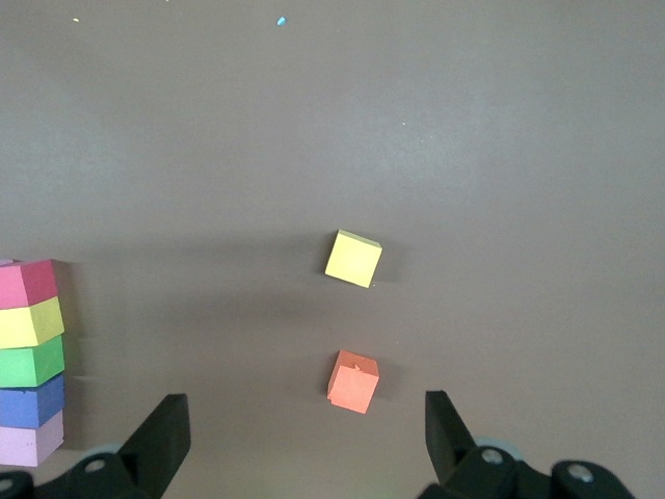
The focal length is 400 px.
depth to point (354,126)	57.2 cm
farthest of point (349,461) and point (458,462)	point (349,461)
nearer item, point (638,19) vs point (161,471)	point (161,471)
point (162,120) observed depth	57.9 cm
point (321,245) camera depth	60.2 cm
